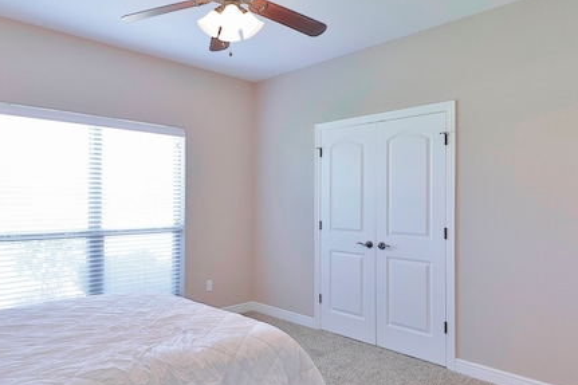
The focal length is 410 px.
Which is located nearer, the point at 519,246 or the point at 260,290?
the point at 519,246

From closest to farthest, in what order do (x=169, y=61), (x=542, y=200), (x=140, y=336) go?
1. (x=140, y=336)
2. (x=542, y=200)
3. (x=169, y=61)

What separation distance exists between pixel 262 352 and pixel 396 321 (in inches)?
82.6

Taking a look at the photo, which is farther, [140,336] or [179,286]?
[179,286]

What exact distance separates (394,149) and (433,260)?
1.02 metres

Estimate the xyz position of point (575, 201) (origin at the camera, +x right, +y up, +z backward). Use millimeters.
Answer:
(1863, -63, -2951)

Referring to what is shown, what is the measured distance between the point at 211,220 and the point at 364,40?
239 centimetres

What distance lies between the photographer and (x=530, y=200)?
313 cm

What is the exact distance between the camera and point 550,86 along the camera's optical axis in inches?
121

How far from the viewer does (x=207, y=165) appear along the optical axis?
4468 mm

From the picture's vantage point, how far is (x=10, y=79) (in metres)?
3.00

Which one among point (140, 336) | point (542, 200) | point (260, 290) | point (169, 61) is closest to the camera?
point (140, 336)

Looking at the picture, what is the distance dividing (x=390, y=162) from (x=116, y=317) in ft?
8.74

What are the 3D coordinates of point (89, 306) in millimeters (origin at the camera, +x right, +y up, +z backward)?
(-1289, -736, -2466)

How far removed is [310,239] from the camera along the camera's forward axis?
444 centimetres

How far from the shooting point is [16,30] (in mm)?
3039

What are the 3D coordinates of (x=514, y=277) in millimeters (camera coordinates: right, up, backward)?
(1612, -616, -3195)

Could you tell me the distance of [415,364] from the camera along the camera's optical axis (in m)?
3.51

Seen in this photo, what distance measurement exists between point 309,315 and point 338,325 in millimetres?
379

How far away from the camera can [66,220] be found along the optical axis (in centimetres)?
329

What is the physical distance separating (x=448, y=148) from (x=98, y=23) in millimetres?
3025

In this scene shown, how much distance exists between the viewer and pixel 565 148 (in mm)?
2999
